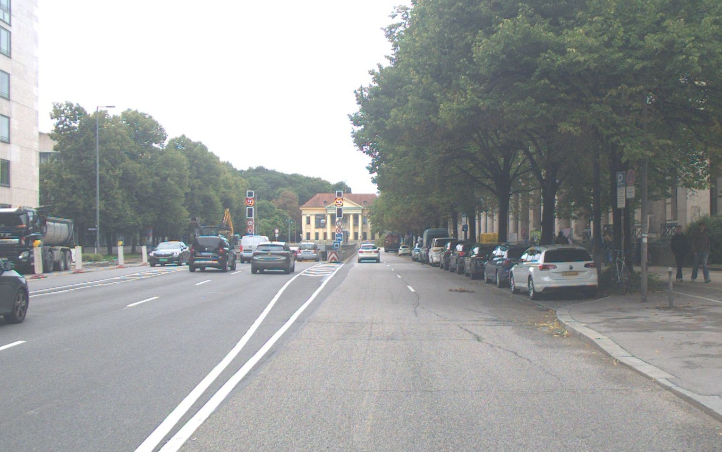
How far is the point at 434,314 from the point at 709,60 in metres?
7.53

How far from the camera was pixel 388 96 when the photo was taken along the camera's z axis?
2158cm

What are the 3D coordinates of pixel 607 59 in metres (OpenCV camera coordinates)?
(5.35, -3.46, 16.44)

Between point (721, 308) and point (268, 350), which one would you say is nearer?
point (268, 350)

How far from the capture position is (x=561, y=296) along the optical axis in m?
20.8

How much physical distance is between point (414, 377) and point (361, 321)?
19.9ft

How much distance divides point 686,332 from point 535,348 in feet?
8.36

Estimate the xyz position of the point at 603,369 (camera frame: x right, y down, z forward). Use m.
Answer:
(2.94, 1.65, 9.10)

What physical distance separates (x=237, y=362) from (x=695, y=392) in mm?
5304

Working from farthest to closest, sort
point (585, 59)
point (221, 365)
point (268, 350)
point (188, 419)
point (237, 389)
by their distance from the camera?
point (585, 59), point (268, 350), point (221, 365), point (237, 389), point (188, 419)

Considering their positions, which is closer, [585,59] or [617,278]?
[585,59]

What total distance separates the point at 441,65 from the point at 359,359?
11.2 m

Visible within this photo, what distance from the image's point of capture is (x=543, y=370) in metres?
9.05

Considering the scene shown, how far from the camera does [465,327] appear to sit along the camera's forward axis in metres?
13.6

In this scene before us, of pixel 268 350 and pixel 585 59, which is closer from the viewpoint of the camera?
pixel 268 350

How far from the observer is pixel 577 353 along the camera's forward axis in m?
10.4

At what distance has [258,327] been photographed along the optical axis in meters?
13.4

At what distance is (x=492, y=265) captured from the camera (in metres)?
28.4

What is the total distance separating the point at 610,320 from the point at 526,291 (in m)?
9.84

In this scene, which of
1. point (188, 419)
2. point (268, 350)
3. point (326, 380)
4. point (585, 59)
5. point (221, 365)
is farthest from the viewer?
point (585, 59)

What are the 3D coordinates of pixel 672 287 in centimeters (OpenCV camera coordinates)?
(860, 162, 2064)

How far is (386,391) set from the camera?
7.79m

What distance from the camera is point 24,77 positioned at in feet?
195
